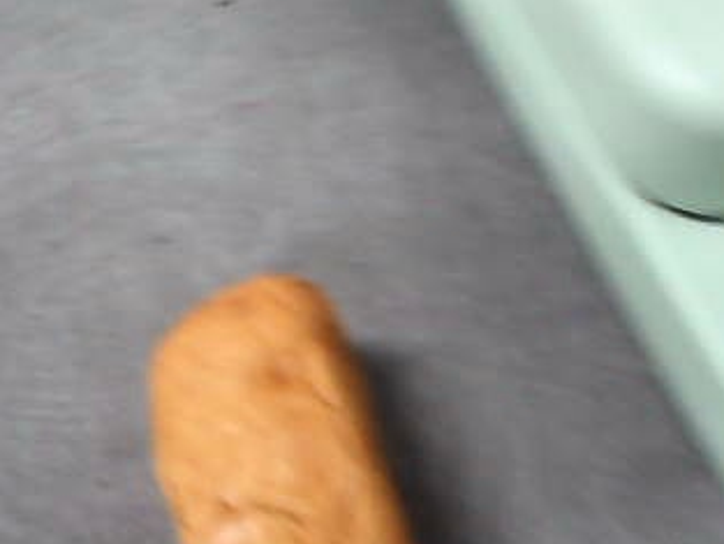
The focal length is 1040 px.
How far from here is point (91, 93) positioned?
32.1 centimetres

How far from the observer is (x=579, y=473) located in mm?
254

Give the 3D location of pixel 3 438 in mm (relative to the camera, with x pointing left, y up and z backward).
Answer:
(91, -42, -262)

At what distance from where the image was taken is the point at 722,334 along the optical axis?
21.0 centimetres

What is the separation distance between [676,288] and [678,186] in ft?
0.069

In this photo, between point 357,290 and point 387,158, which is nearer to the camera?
point 357,290

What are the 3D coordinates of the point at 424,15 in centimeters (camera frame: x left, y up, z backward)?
(-2.0, 8.1, -33.6)

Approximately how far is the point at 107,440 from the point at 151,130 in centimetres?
9.9

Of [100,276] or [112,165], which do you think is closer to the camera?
[100,276]

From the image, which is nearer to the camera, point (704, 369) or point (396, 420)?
point (704, 369)

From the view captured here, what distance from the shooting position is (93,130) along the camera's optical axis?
31.3cm

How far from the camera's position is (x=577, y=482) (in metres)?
0.253

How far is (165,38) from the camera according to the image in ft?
1.091

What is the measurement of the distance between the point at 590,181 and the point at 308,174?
0.308ft

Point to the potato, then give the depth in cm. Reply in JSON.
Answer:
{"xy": [290, 494], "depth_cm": 20.5}

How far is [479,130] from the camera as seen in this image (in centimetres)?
31.1

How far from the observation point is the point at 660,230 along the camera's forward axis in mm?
224

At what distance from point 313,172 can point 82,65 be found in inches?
3.26
